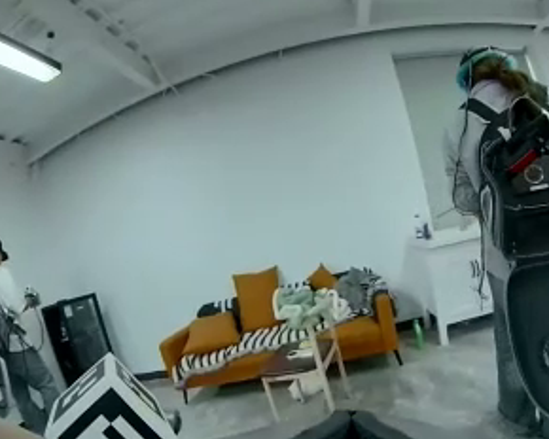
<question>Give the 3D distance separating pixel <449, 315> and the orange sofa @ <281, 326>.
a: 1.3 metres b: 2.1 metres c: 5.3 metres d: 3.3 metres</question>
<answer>a</answer>
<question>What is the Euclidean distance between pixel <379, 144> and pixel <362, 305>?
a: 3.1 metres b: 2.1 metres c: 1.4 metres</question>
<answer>c</answer>
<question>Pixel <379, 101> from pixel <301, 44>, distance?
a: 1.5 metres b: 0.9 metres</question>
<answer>b</answer>
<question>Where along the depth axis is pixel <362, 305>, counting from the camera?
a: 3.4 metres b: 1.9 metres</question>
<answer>b</answer>
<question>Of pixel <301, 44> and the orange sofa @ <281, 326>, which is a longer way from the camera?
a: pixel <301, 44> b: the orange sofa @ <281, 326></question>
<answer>a</answer>
